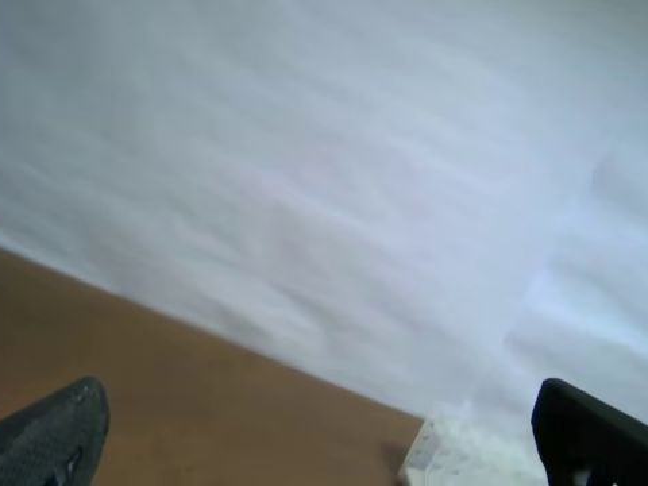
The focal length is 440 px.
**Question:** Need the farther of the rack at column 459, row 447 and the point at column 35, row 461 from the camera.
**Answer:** the rack at column 459, row 447

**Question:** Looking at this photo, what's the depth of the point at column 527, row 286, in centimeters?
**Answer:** 64.0 cm

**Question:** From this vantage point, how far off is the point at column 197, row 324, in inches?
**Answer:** 26.0 in

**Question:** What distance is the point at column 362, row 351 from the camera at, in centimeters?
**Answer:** 66.3 cm

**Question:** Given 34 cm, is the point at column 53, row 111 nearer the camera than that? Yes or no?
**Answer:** no

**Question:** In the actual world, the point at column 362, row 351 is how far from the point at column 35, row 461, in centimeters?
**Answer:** 61.2 cm

